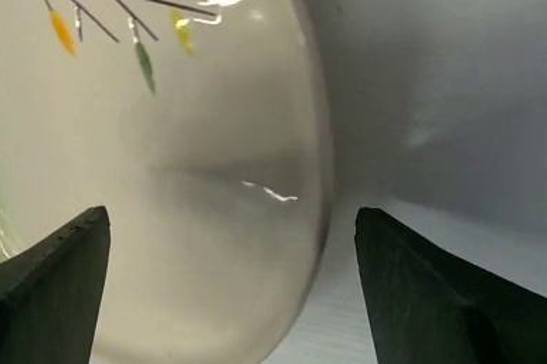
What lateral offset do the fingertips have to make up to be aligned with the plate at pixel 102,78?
Maybe 1.7 inches left.

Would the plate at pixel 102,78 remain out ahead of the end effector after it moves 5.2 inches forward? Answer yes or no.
No.

